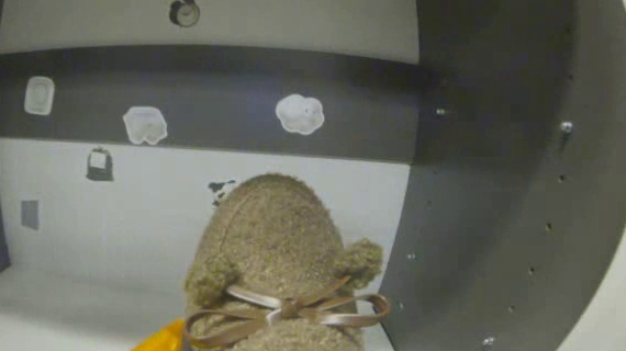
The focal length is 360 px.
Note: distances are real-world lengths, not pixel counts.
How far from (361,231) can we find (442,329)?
16.0 cm

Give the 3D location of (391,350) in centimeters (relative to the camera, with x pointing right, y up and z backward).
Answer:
(10.2, -21.1, -34.2)

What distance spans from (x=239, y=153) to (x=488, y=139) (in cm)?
23.4

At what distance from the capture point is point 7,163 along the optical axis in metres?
0.295

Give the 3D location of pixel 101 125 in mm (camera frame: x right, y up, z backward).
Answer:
(-215, 61, -312)

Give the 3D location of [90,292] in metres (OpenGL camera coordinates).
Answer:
(-0.249, -0.162, -0.331)

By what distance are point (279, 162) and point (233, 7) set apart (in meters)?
0.188

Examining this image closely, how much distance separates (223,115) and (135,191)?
0.432 feet

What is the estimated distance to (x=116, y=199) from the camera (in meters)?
0.334

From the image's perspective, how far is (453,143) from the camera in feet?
0.994

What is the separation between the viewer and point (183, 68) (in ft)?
1.042

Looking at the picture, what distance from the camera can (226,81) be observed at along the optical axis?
0.329 m

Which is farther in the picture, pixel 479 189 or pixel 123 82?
pixel 123 82

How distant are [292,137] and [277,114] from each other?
3.0 centimetres

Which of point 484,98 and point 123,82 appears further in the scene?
point 123,82

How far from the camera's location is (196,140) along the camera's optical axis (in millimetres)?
336

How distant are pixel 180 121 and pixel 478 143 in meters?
0.277

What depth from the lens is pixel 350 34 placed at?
341 millimetres

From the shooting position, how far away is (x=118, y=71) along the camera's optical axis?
304mm

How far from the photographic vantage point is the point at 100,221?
33.6 cm

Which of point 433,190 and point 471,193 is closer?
point 471,193
